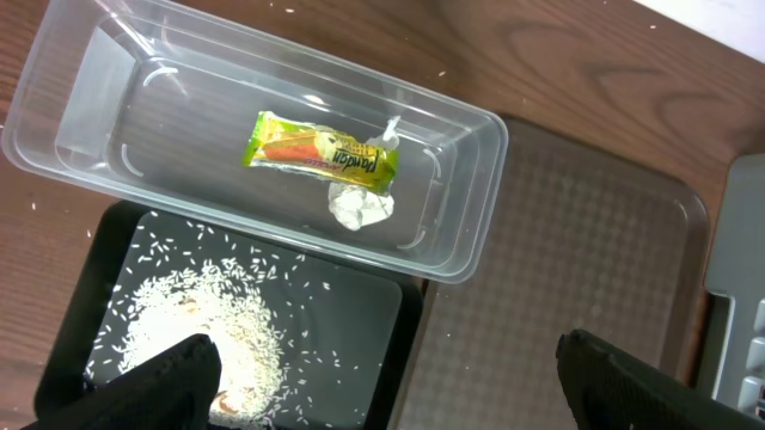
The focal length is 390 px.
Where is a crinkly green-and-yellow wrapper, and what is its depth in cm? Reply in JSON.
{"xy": [295, 147], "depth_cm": 33.6}
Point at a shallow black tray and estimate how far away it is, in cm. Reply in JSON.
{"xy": [375, 299], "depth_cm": 37.5}
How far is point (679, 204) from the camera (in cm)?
44.0
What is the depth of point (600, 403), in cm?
8.0
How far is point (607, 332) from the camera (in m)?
0.42
